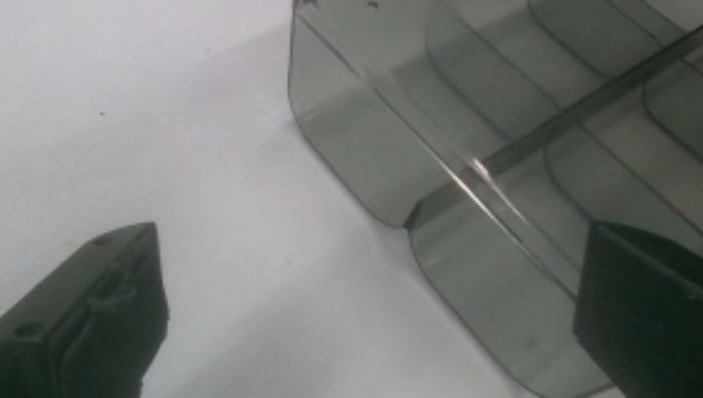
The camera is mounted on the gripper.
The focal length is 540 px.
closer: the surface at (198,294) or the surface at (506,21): The surface at (198,294)
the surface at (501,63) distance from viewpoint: 21.4 cm
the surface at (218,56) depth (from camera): 19.3 cm
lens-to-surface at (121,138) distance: 16.7 cm
